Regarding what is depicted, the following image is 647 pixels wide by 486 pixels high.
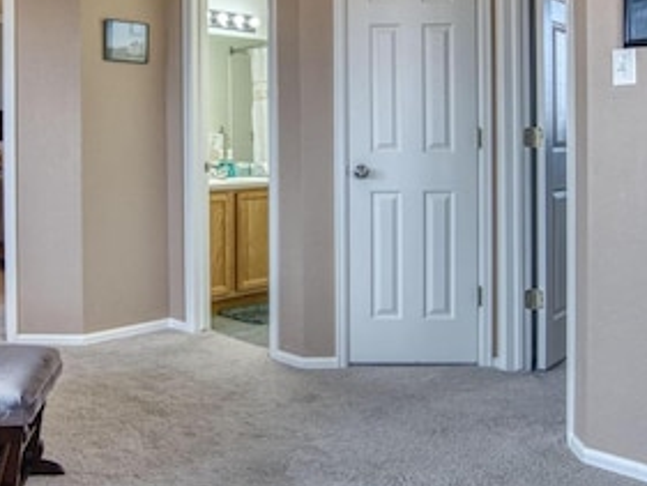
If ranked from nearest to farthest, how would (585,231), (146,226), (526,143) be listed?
(585,231) < (526,143) < (146,226)

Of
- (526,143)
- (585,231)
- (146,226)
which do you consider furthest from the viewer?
(146,226)

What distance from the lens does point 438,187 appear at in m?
3.47

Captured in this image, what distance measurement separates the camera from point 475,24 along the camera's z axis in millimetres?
3362

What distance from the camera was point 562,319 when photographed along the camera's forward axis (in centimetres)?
367

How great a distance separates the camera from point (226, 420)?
111 inches

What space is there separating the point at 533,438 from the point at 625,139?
3.55ft

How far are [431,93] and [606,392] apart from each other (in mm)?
1544

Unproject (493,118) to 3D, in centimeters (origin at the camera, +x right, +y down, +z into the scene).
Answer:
(76, -57, 340)

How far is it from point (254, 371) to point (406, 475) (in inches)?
46.6

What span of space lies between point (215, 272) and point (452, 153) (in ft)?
6.00

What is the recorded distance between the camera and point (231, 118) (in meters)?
5.72

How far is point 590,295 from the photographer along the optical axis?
2.48 metres

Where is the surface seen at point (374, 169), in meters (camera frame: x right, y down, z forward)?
(0.23, -0.35, 3.45)

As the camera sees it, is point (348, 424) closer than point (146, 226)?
Yes

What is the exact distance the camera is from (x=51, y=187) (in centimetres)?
373

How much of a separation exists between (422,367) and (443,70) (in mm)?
1375

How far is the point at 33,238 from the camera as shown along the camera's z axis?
375 cm

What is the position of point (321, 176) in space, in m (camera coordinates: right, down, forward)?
(-0.02, -0.32, 3.46)

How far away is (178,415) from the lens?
112 inches

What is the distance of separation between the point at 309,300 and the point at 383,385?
53 centimetres

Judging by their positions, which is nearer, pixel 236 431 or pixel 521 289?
pixel 236 431
